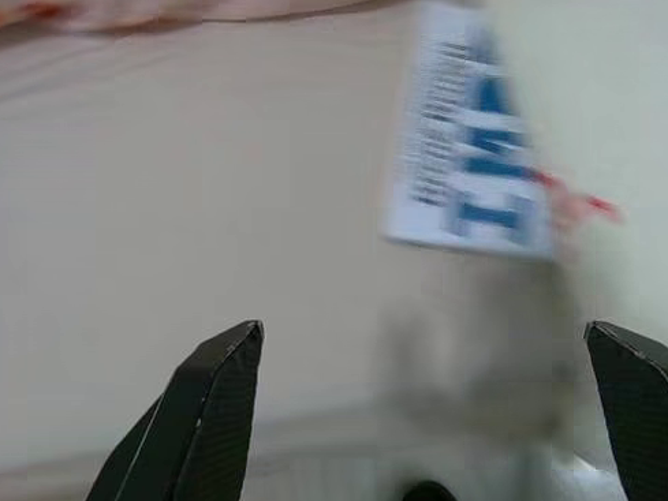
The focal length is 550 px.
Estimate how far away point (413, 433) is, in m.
0.294
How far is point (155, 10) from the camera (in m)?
0.352
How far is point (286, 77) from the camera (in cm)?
32.7
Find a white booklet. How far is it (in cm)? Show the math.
Location: (474, 150)
Edge pixels: (468, 250), (493, 36)
Span in the image = sqrt((493 - 468)^2 + (250 - 36)^2) = 215 px
True span: about 12.0 cm
Distance from the camera = focal length * true span / span in the image = 550 * 12.0 / 215 = 30.7 cm
